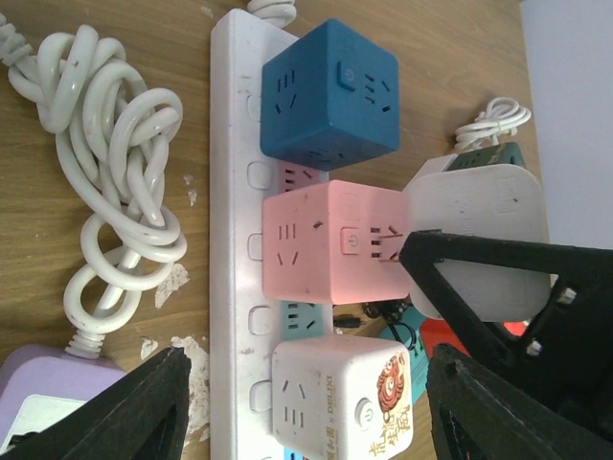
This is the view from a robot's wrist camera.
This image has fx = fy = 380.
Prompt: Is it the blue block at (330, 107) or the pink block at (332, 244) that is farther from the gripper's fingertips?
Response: The blue block

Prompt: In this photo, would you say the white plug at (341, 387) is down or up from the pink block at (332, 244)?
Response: Down

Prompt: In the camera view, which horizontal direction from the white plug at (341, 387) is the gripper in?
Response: Left

